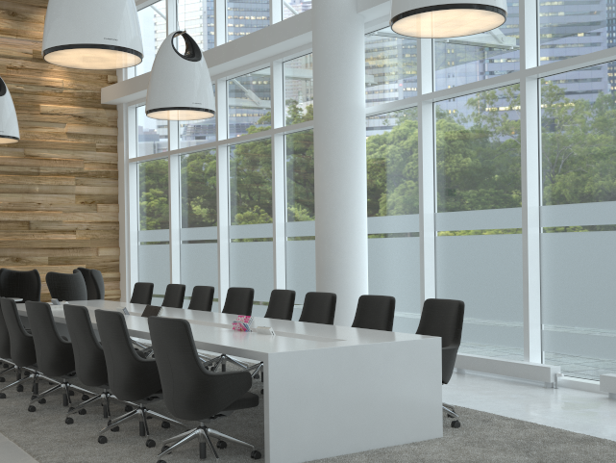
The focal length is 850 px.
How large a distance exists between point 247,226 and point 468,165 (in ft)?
15.7

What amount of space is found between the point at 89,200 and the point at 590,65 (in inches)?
416

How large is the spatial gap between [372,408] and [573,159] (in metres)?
4.03

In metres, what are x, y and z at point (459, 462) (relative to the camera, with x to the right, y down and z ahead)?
(0.97, 1.48, 5.48)

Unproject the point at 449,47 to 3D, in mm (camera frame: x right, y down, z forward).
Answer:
(1641, -2138, 10108)

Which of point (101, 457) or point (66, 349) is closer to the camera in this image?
point (101, 457)

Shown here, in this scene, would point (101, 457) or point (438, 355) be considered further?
point (438, 355)

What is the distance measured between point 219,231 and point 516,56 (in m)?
6.31

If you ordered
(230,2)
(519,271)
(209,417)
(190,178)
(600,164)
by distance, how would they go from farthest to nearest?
1. (190,178)
2. (230,2)
3. (519,271)
4. (600,164)
5. (209,417)

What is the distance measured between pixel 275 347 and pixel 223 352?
0.41 meters

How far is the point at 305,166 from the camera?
40.9ft

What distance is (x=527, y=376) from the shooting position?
28.3ft

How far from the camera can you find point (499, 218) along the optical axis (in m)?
9.45

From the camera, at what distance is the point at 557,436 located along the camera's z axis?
623 centimetres

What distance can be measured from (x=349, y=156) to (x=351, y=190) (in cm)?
41

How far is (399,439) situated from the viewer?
598cm

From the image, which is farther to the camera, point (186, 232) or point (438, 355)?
point (186, 232)

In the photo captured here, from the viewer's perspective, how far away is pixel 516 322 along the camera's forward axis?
9.24 metres

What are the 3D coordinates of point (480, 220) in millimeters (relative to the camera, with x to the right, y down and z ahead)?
(1931, -115, 9675)

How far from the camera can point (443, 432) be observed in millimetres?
6371

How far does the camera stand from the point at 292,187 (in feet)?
41.7

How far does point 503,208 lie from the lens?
9.41 metres

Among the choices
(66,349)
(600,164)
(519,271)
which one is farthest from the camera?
(519,271)
